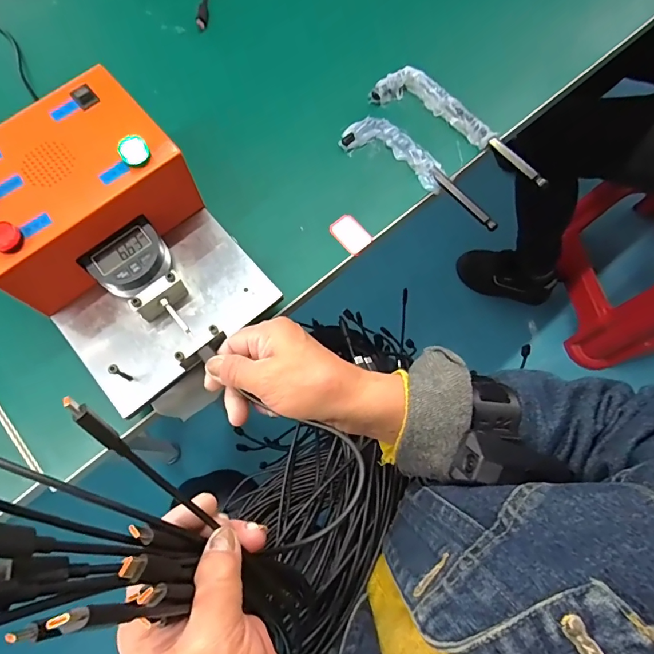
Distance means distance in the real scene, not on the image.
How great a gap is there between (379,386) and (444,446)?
0.06 meters

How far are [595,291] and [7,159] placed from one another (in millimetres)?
1094

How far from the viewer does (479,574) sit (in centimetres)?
20.4

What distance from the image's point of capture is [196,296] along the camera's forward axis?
0.34m

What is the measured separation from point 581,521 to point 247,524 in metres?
0.16

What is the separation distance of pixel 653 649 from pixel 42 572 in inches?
8.19

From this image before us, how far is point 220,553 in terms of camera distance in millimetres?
201

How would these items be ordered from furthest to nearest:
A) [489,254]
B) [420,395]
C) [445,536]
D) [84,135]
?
[489,254], [84,135], [420,395], [445,536]

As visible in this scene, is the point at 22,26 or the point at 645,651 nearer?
the point at 645,651

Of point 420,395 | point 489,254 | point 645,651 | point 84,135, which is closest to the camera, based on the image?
point 645,651

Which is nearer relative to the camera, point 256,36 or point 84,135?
point 84,135

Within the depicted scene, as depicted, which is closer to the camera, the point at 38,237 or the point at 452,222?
the point at 38,237

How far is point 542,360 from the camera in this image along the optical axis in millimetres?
1349

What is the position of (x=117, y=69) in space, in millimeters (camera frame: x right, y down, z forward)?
(-211, -258, 446)

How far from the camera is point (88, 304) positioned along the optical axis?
1.120 feet

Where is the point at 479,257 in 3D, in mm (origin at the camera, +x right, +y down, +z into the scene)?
(391, -177, 1146)

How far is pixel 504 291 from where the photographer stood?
1.16m

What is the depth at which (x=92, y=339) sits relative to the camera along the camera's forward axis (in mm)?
332

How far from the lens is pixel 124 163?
0.985ft

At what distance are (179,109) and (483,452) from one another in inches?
15.64

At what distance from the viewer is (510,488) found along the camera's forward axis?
22.8 cm

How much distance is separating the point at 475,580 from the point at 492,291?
106.6cm

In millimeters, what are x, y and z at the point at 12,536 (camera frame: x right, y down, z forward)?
(-107, 71, 144)
